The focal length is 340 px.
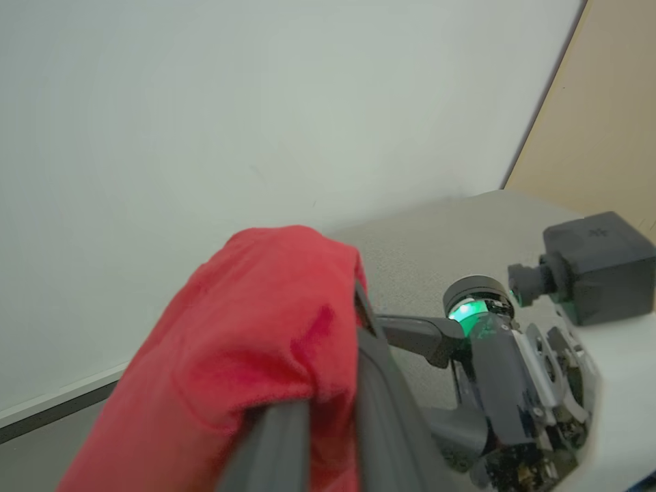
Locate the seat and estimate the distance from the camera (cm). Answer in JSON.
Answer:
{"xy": [430, 231], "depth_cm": 74.3}

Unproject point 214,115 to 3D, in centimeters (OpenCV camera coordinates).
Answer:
(-17.7, -20.3, 51.9)

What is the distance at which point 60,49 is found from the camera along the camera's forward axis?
36.2cm

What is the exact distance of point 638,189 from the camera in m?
1.15

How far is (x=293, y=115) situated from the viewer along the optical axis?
2.036 ft

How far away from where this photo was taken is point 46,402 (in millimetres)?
521

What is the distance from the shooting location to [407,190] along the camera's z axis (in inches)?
39.52

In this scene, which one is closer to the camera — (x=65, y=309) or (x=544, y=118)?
(x=65, y=309)

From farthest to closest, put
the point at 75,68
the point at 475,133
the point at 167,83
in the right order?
the point at 475,133 > the point at 167,83 > the point at 75,68

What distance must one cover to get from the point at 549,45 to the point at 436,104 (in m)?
0.69

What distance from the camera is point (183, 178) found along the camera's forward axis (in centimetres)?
52.7

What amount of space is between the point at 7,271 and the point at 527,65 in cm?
148.4

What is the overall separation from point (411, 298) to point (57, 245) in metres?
0.52

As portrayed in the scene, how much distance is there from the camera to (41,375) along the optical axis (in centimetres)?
49.7

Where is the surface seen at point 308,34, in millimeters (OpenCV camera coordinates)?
(-33, -358, 570)

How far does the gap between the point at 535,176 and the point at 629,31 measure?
1.770 feet

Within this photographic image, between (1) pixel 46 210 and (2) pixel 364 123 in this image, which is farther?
(2) pixel 364 123

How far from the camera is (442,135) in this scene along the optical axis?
99.4 cm

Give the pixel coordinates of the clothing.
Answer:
(246, 327)
